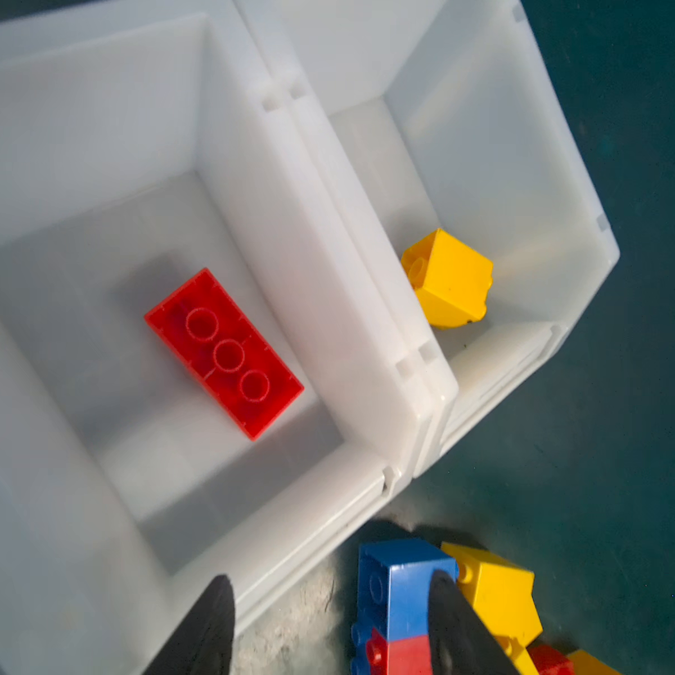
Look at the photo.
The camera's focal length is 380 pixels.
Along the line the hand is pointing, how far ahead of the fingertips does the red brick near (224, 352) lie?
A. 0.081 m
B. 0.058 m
A. 0.081 m
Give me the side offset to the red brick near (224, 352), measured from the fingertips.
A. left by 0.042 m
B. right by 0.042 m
A. left by 0.042 m
